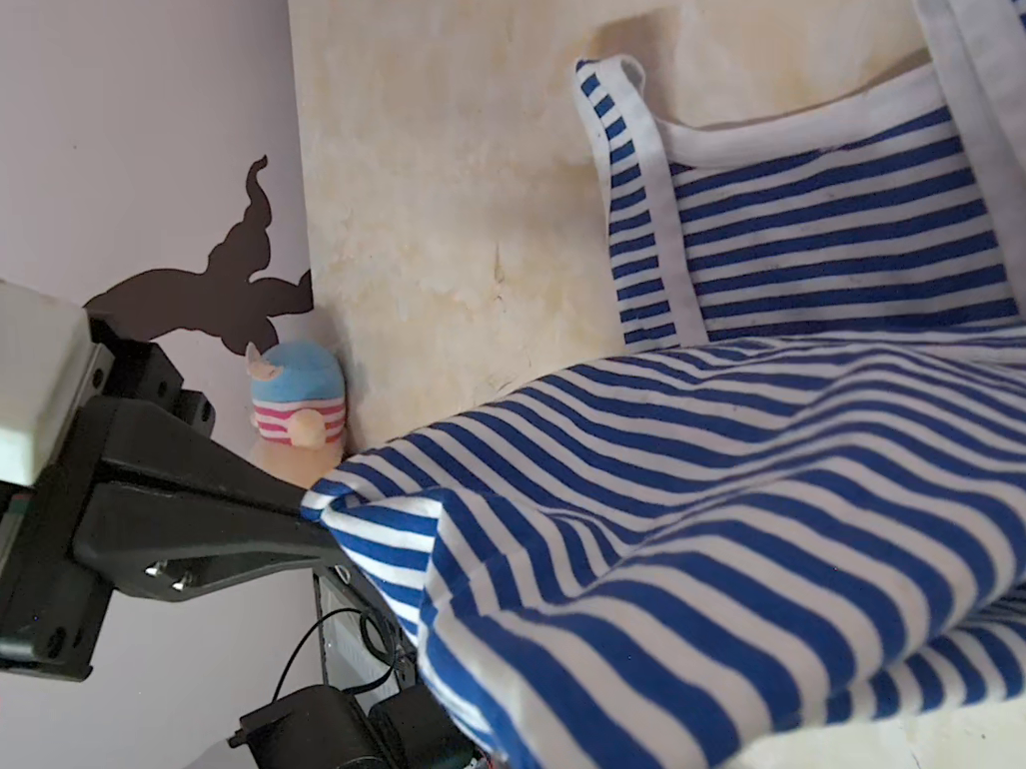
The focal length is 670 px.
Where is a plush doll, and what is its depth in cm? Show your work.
Position in the image: (293, 373)
Edges: (253, 416), (343, 412)
Apparent span = √((343 − 253)² + (416 − 412)²) = 90 px
True span ≈ 7.2 cm
Depth = focal length × true span ÷ apparent span = 670 × 7.2 ÷ 90 = 53.6 cm
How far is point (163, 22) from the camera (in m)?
0.563
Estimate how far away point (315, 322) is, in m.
0.648
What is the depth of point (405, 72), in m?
0.448
